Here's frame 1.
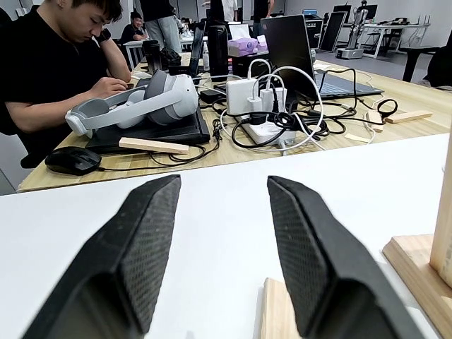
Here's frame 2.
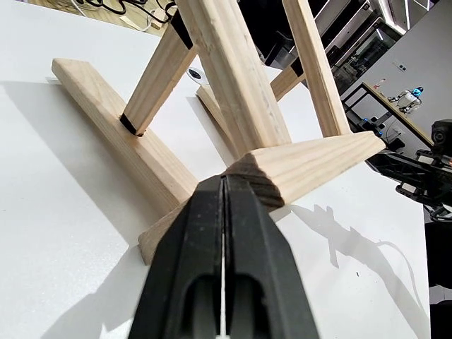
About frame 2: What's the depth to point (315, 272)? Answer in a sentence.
The depth is 0.260m.
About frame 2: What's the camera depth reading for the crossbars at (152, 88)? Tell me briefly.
Looks like 0.163m.
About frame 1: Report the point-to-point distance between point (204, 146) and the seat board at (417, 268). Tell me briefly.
Just about 0.375m.
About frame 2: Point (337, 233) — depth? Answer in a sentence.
Point (337, 233) sits about 0.339m away.
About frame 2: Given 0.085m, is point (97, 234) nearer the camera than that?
no
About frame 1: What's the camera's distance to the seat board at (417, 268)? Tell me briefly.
Depth: 0.188m.
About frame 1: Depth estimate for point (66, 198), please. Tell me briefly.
Roughly 0.319m.
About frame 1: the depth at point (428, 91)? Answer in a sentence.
Its depth is about 0.713m.
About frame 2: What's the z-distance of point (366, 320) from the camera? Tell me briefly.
Roughly 0.257m from the viewpoint.
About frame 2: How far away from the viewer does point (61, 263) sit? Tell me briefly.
Looks like 0.138m.
